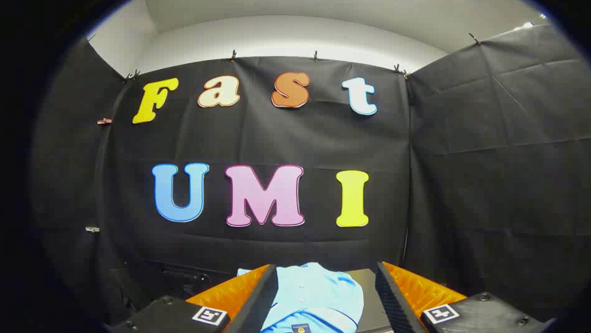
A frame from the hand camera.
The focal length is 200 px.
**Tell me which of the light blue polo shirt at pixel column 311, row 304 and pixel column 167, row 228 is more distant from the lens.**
Pixel column 167, row 228

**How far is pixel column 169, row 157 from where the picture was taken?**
0.918 m

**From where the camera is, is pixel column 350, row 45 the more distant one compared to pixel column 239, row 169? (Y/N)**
Y

